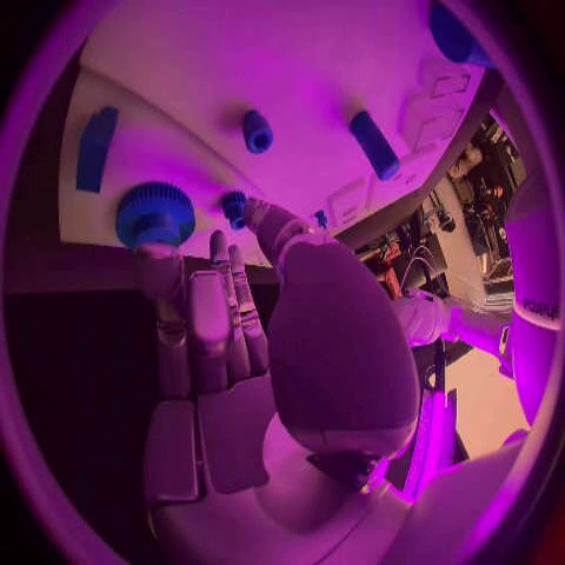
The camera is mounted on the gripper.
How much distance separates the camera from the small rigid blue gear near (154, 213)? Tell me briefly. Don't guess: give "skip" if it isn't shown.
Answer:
Close to 0.085 m.
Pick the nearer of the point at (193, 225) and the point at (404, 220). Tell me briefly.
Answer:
The closer one is the point at (193, 225).
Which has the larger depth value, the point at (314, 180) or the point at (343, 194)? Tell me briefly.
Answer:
Probably the point at (343, 194).
